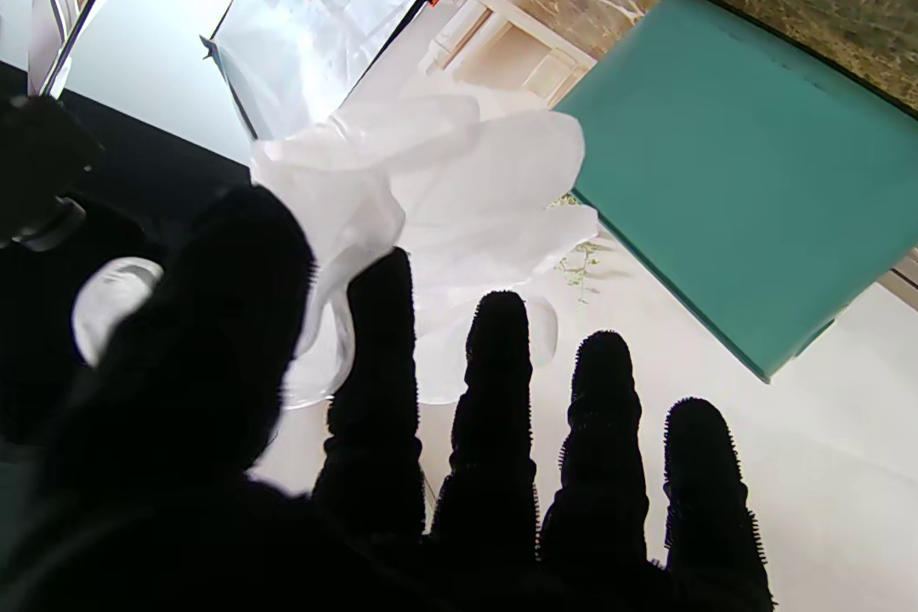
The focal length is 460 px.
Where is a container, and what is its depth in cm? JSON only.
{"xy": [759, 187], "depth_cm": 26.6}
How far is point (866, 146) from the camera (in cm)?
24.3
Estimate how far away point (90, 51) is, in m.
2.44
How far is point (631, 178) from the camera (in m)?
0.30
